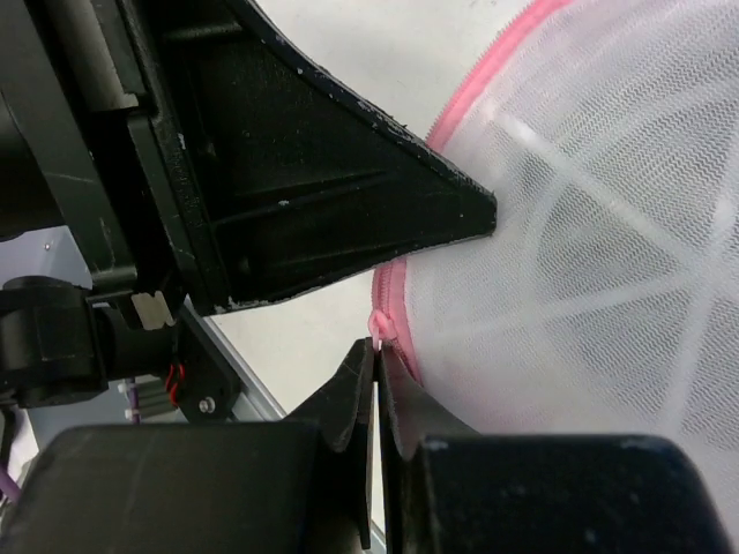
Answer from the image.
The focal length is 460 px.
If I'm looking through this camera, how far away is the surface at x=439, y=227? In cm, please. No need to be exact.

13

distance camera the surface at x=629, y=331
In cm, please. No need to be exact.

12

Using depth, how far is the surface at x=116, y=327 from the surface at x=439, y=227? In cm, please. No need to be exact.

32

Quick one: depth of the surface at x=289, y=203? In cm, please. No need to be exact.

12

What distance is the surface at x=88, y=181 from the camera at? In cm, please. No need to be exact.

9

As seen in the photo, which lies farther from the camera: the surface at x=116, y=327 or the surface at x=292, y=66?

surface at x=116, y=327

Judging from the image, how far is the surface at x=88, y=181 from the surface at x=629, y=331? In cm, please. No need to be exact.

13

